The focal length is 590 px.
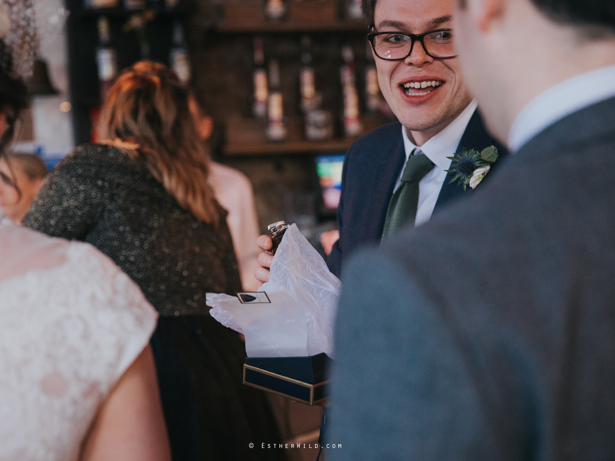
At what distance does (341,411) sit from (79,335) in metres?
0.58

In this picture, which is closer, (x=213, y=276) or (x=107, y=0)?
(x=213, y=276)

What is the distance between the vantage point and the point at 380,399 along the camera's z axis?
1.57ft

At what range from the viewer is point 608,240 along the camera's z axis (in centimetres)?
47

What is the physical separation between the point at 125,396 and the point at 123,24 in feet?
10.3

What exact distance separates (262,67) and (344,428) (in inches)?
142

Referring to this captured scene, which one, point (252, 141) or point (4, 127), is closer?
point (4, 127)

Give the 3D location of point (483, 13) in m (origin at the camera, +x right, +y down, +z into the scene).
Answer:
(0.17, -0.21, 0.56)

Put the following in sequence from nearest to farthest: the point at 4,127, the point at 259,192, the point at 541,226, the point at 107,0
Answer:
the point at 541,226 < the point at 4,127 < the point at 107,0 < the point at 259,192

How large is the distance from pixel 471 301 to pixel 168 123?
1.75 m

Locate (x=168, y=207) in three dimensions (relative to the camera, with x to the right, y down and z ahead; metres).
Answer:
(-0.47, -0.08, 1.97)

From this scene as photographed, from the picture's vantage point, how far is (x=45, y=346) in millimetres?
904

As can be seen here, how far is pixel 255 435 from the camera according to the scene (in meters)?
1.94

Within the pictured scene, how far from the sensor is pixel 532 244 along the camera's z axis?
465 millimetres

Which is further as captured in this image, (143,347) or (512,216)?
(143,347)

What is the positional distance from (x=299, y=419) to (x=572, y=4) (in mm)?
1335

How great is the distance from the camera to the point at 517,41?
0.55 m

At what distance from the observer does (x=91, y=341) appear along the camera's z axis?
0.94m

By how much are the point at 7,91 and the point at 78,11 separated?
8.80 ft

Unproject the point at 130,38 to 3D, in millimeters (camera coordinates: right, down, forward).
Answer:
(-1097, -1186, 3614)

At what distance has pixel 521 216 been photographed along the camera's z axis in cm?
47

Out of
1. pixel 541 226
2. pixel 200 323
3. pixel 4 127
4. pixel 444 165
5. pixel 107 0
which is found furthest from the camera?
pixel 107 0

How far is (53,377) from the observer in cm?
91
